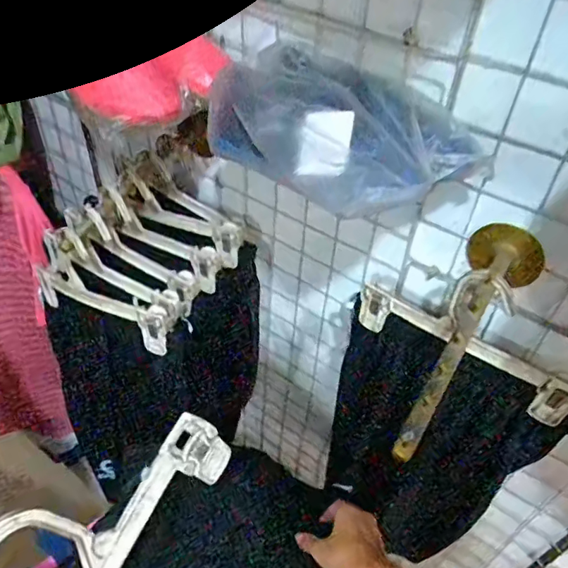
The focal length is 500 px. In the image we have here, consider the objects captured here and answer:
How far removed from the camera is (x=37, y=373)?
103.4 centimetres

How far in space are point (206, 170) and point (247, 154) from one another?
1.101 feet

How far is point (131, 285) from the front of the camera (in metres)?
0.631

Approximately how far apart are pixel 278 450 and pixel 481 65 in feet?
2.947

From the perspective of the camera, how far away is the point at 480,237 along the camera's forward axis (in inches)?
20.87

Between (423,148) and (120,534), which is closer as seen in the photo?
(120,534)

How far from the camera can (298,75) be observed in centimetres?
45.1

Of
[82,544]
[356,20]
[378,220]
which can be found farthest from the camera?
[378,220]

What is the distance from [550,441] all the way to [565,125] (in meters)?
0.346

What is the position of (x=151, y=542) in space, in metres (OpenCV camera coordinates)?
(-0.154, 0.300, 0.586)

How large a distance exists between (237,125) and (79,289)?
327mm

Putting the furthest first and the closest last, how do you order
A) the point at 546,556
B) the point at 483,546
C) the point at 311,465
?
the point at 311,465 → the point at 483,546 → the point at 546,556

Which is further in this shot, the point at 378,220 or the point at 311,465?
the point at 311,465

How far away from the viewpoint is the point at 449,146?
16.29 inches

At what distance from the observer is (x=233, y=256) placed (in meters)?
0.668

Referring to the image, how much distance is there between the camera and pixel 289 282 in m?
0.765

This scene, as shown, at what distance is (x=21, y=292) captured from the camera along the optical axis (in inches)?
37.72

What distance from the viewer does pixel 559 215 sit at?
46.2 centimetres

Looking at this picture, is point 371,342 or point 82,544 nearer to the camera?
point 82,544

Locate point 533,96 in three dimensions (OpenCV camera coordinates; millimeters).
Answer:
(208, -157, 422)

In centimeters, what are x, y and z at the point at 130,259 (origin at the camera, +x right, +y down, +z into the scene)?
(-20.0, -3.2, 65.9)

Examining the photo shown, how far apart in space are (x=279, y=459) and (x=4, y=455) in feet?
4.746

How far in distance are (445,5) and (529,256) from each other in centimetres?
24.7
